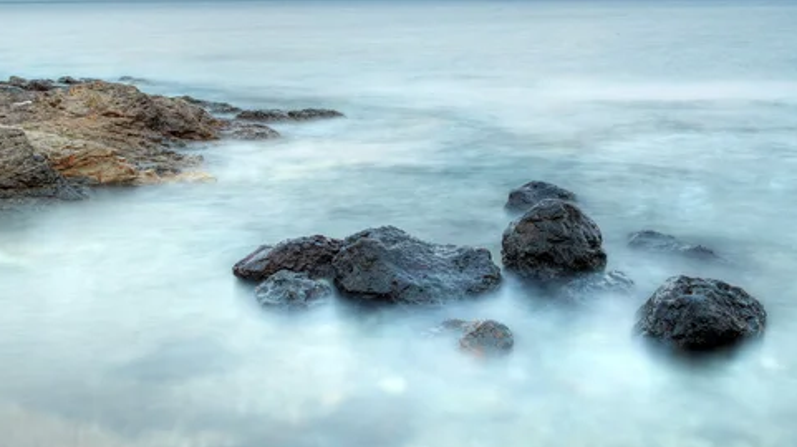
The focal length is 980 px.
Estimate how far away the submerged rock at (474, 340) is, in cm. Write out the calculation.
Endpoints: (443, 327), (509, 327)
Actual span ≈ 34.8 cm
Span in the image = 509 - 443 = 66 px
Depth = focal length · actual span / span in the image = 980 · 34.8 / 66 = 516.7 cm
